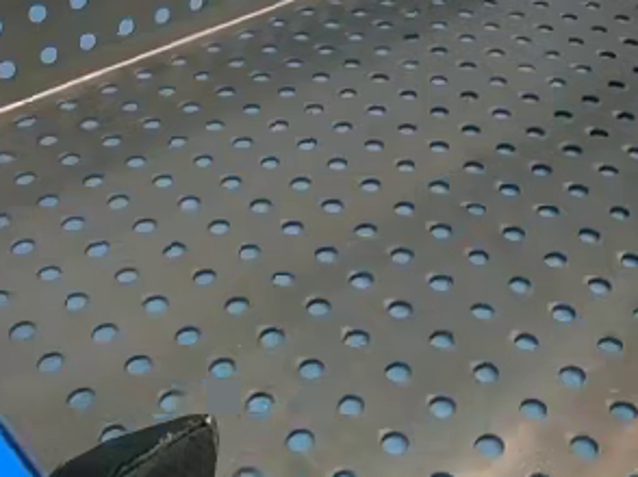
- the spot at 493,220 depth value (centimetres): 24.6
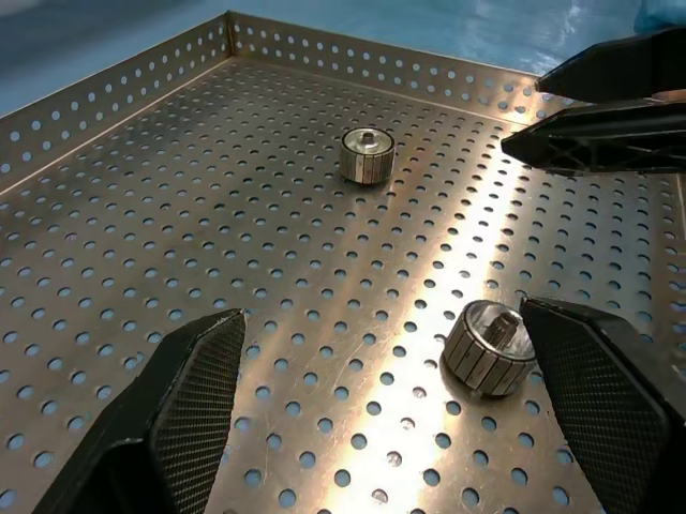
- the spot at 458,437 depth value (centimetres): 17.4
